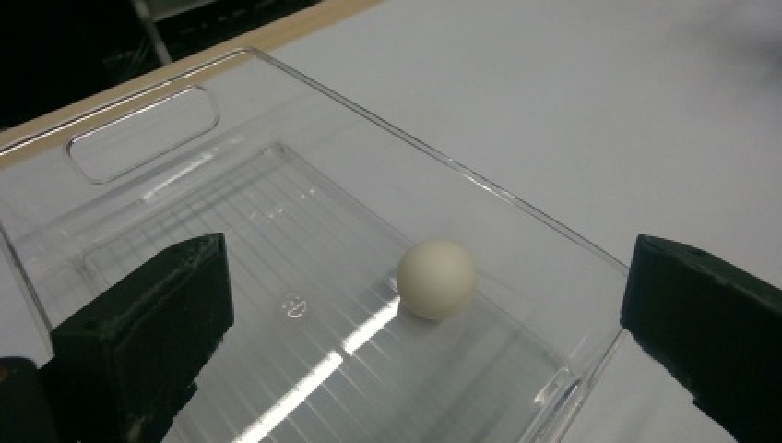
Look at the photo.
(1) Not the length, the width: how wide is the white ball at (436, 272)?
Solution: About 39 millimeters
(2) What distance separates the white ball at (436, 272) from the camera?
Solution: About 198 millimeters
